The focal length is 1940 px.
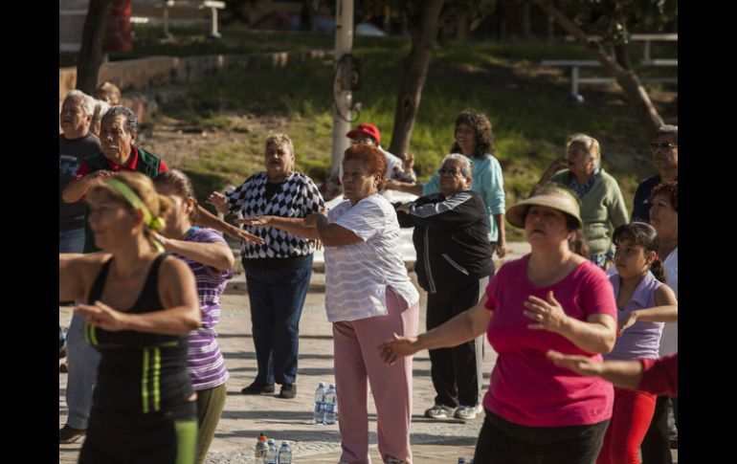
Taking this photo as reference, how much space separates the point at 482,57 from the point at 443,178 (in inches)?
1043

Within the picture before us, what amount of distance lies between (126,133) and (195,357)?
3.04 m

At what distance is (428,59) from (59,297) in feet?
63.9

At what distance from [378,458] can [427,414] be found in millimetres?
1639

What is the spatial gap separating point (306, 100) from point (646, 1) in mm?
6241

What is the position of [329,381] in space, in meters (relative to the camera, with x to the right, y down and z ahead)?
(-0.30, 1.14, 14.80)

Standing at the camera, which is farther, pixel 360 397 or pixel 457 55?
pixel 457 55

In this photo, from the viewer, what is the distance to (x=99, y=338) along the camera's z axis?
7092 mm

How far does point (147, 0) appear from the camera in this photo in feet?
134

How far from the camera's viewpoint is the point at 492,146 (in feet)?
49.0

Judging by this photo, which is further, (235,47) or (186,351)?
(235,47)

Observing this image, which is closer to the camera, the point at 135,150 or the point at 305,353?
the point at 135,150

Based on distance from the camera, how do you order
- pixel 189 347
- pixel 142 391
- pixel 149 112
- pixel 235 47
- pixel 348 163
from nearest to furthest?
pixel 142 391 < pixel 189 347 < pixel 348 163 < pixel 149 112 < pixel 235 47

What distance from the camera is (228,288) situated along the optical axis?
20.9 metres

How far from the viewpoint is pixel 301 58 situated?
36.1 meters

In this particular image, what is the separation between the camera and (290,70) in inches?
1361

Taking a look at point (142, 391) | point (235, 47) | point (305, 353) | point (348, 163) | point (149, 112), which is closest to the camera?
point (142, 391)

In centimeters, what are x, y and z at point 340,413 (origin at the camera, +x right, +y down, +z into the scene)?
(-16, 104, 1107)

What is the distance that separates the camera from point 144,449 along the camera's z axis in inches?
282

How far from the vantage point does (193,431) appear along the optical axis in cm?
736

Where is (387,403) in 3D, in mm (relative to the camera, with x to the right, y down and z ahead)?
(104, 958, 10839)

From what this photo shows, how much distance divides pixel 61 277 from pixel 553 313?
6.12ft

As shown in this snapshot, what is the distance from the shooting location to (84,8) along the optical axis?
3078 centimetres
